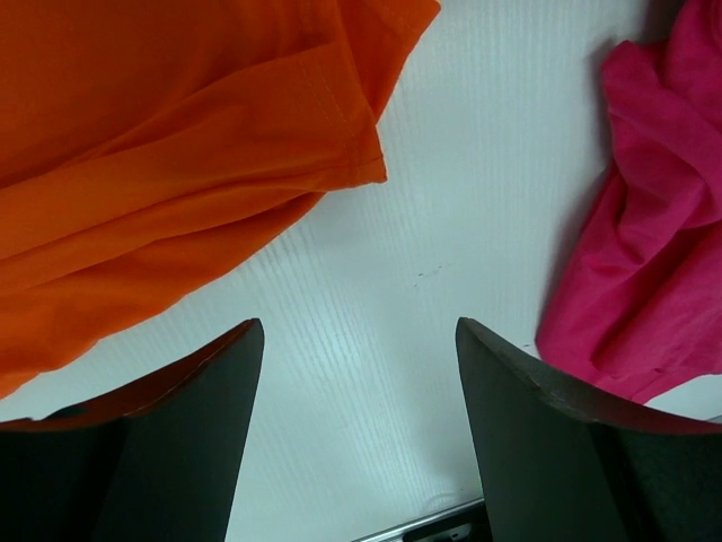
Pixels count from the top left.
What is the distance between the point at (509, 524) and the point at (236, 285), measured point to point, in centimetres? roughly 17.8 centimetres
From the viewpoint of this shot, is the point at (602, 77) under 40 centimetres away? yes
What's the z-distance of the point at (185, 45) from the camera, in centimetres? roughly 16.9 centimetres
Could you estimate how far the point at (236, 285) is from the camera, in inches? roughly 9.3 inches
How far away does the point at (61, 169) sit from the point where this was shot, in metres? roughly 0.175 metres
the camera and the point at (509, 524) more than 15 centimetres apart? no
